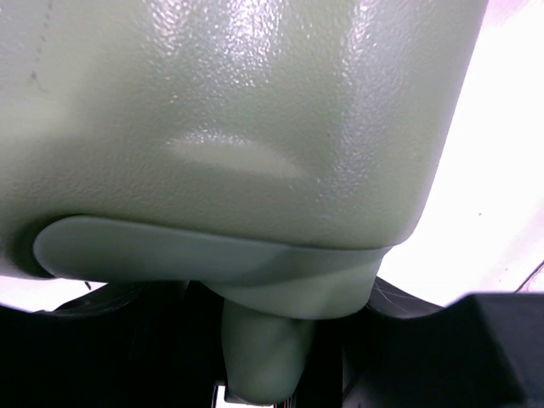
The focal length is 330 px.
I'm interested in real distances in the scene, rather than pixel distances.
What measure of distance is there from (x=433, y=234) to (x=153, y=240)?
0.986ft

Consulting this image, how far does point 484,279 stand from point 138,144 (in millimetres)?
361

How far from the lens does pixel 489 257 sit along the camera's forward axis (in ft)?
1.04

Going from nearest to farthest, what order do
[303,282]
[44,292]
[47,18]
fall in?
[47,18], [303,282], [44,292]

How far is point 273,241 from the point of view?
0.197ft

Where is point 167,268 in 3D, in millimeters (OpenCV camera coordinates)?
(-20, 12, 63)

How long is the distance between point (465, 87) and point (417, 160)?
275mm

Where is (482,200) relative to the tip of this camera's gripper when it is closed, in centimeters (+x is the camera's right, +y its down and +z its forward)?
(19.8, -2.2, 15.5)

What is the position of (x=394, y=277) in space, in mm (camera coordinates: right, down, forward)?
(113, 69, 313)

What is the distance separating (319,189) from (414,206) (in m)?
0.02

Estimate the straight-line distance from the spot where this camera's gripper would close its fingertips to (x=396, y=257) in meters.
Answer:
0.20

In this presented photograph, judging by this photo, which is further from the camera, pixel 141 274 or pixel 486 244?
pixel 486 244

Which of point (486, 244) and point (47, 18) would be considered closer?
point (47, 18)

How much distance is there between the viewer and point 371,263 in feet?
0.23

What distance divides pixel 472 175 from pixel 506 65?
96 mm

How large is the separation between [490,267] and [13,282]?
43.4cm

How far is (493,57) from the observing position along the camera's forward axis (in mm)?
279

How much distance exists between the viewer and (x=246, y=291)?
68 mm

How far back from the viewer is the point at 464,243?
31.2 cm

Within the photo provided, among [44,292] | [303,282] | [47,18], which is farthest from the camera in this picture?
[44,292]

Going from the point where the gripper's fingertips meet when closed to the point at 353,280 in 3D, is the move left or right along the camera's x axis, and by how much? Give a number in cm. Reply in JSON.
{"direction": "right", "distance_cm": 2.3}

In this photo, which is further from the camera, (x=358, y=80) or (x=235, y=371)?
(x=235, y=371)

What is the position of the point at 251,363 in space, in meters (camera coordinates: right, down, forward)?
(-0.006, 0.040, 0.082)

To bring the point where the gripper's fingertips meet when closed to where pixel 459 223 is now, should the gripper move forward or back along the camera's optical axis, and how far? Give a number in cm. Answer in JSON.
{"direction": "forward", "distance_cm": 15.8}

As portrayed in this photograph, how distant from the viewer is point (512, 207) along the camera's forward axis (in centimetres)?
30.9

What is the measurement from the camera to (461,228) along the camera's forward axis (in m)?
0.31

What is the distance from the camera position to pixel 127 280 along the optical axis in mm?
66
